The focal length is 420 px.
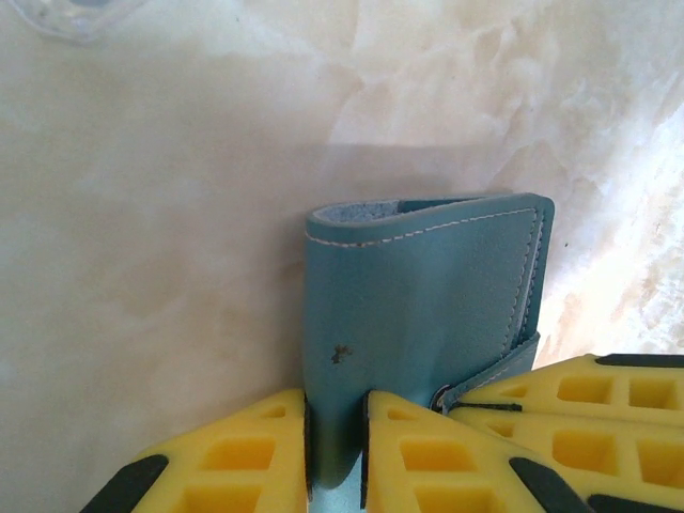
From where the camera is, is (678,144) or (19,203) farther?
(678,144)

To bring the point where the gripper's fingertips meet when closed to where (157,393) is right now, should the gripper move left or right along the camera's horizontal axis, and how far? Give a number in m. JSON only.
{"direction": "left", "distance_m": 0.033}

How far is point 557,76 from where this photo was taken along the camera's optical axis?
11.7 centimetres

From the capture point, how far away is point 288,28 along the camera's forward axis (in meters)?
0.069

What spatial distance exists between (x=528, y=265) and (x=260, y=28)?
0.294 ft

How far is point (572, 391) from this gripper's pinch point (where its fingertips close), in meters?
0.054

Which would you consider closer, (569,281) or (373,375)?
(373,375)

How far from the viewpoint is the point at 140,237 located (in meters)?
0.066

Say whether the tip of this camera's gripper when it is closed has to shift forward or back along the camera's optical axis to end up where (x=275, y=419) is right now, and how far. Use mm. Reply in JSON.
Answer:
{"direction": "back", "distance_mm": 17}

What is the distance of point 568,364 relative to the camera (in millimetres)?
100

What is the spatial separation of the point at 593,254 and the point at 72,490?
184 millimetres

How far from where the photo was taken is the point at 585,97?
0.422 feet

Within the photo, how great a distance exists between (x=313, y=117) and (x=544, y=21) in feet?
0.241

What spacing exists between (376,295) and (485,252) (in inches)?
1.35

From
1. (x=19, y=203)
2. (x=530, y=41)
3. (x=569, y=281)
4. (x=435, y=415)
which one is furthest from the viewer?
(x=569, y=281)

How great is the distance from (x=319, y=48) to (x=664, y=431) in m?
0.093

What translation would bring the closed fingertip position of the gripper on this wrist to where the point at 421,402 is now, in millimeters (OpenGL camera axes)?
(20, 0, -8)

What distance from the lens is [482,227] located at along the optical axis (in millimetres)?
96

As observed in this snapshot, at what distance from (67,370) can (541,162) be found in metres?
0.130

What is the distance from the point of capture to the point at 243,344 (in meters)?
0.084

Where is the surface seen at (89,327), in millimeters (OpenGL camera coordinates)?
(-39, -11, -66)

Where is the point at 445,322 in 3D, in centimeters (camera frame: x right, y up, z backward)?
(2.6, -1.5, -9.8)

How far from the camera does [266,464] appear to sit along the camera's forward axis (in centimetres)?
7.2

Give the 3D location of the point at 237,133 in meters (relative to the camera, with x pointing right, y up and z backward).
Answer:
(-0.016, 0.021, -0.070)

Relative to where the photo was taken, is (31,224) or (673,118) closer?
(31,224)

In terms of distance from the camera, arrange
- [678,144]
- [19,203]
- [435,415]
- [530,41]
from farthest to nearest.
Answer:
[678,144] → [530,41] → [435,415] → [19,203]

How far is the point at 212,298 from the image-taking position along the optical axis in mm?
77
